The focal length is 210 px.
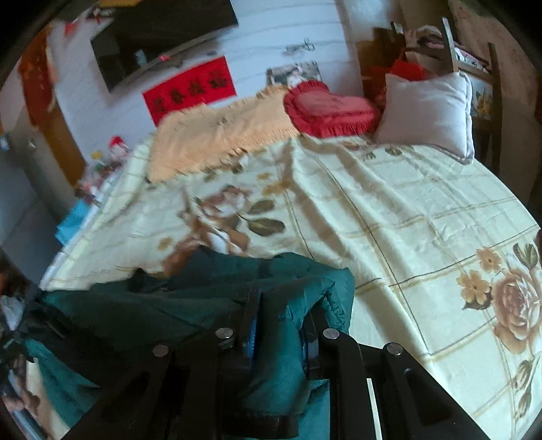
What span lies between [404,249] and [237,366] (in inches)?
10.12

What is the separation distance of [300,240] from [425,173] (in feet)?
1.04

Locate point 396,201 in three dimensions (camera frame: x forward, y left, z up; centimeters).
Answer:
(29.8, -20.3, 6.5)

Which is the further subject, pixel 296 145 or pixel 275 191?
pixel 296 145

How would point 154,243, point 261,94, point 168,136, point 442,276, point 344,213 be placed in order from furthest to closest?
point 261,94, point 168,136, point 154,243, point 344,213, point 442,276

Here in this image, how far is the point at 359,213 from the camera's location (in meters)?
0.30

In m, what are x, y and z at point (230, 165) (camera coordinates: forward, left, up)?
(0.697, 0.150, 0.265)

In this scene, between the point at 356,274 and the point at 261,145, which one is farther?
the point at 261,145

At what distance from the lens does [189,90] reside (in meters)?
0.80

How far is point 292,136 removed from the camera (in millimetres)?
691

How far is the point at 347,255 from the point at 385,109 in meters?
0.72

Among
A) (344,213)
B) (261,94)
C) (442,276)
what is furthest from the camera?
(261,94)

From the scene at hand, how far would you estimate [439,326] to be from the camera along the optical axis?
160mm

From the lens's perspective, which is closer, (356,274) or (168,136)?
(356,274)

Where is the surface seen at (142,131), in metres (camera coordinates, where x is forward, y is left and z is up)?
(0.903, 0.742, 0.621)

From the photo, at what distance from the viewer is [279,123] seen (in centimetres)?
68.7

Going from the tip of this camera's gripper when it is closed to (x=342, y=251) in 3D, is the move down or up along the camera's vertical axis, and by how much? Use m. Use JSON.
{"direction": "up", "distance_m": 0.022}

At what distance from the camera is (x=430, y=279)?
20.1 cm

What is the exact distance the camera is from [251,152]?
0.71 meters

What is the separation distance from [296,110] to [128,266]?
775mm

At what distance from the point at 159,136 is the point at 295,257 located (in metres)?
0.92

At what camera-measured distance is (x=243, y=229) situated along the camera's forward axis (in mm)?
345

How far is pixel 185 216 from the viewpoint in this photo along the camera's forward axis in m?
0.42

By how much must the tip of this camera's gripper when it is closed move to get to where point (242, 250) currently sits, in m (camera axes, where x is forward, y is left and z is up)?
(0.178, 0.046, 0.021)

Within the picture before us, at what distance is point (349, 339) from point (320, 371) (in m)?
0.02

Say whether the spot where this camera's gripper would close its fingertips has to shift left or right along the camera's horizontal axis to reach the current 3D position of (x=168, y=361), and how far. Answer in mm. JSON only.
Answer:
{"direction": "left", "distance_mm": 39}

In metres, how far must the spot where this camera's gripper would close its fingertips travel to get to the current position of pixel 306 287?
0.03
